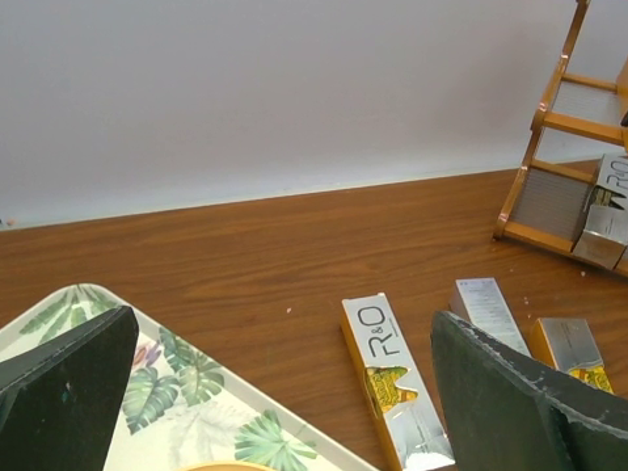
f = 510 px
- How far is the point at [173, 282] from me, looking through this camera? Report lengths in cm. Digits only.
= 59.7
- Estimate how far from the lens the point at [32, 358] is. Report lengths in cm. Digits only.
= 10.1
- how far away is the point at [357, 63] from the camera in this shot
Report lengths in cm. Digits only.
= 66.2
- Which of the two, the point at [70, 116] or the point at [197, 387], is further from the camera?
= point at [70, 116]
